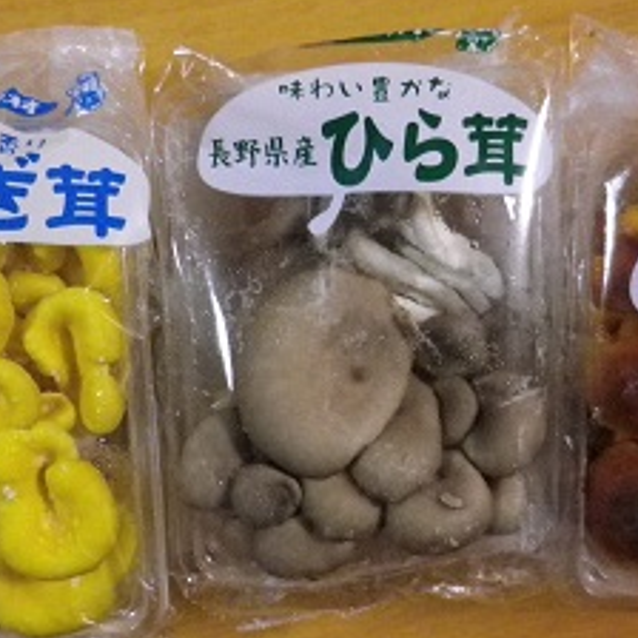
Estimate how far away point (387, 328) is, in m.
0.282
